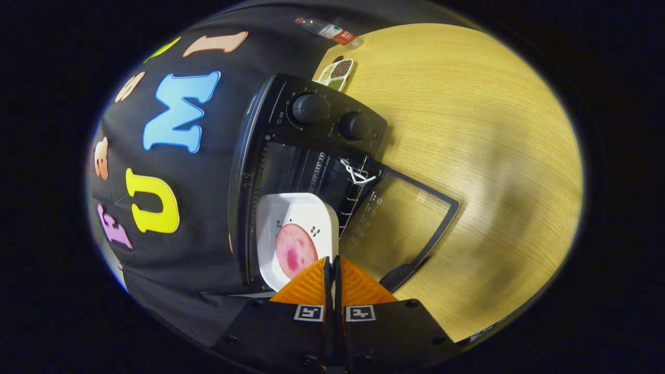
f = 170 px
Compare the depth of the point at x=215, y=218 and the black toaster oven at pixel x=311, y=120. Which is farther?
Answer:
The point at x=215, y=218
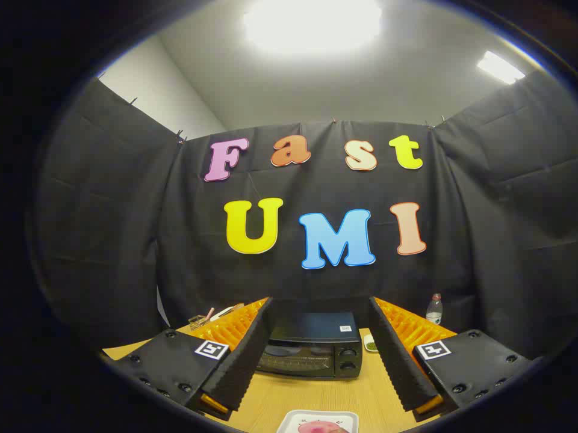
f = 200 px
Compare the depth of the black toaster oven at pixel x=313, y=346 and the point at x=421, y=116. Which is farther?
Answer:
The point at x=421, y=116
